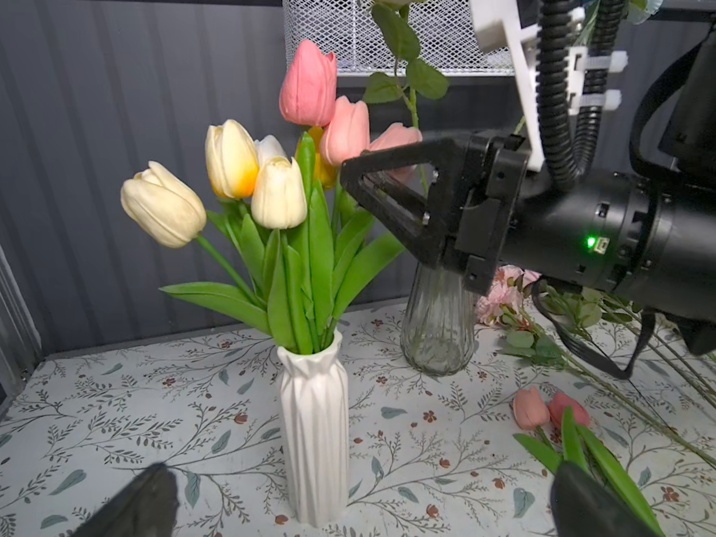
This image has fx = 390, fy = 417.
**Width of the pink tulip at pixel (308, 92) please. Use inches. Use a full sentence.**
The physical width of the pink tulip at pixel (308, 92) comes out to 1.3 in.

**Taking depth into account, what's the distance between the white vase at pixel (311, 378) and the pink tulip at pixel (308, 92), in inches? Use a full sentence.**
The actual distance between the white vase at pixel (311, 378) and the pink tulip at pixel (308, 92) is close to 7.4 in.

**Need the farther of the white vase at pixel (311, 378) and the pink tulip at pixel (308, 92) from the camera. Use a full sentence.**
Between the white vase at pixel (311, 378) and the pink tulip at pixel (308, 92), the one lying at greater depth is the white vase.

